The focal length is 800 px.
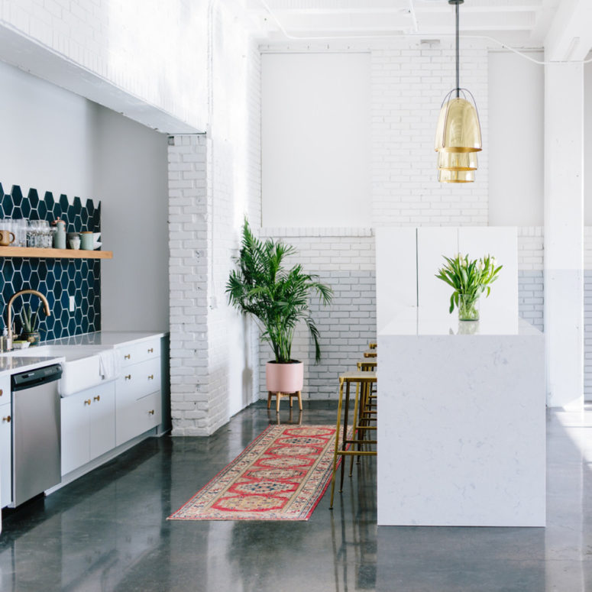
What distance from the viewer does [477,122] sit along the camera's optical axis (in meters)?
5.40

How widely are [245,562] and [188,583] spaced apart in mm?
378

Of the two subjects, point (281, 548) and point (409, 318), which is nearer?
point (281, 548)

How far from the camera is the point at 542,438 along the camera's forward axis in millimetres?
4621

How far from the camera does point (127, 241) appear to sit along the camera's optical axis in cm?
789

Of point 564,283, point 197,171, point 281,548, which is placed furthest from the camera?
point 564,283

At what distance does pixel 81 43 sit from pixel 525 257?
239 inches

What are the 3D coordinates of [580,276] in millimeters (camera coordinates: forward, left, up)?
(9008, -3196, 215)

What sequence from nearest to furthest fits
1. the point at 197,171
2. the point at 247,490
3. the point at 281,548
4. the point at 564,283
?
the point at 281,548 → the point at 247,490 → the point at 197,171 → the point at 564,283

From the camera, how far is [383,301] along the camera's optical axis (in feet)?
28.6

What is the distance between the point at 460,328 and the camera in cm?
507

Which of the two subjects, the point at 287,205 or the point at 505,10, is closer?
the point at 505,10

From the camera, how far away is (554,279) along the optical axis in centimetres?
909

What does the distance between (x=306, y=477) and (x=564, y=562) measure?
222 centimetres

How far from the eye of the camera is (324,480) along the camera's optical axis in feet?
19.0

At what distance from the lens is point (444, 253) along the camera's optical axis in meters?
8.64

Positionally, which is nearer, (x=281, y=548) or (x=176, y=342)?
(x=281, y=548)

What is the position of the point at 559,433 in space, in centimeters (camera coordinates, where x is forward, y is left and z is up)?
(746, -246, -128)

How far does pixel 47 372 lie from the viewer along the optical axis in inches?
206

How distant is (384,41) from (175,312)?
4357 millimetres

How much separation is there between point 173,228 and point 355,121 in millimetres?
3287

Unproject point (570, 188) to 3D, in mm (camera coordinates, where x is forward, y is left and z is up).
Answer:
(8992, -3079, 1209)

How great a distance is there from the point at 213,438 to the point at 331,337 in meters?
2.71
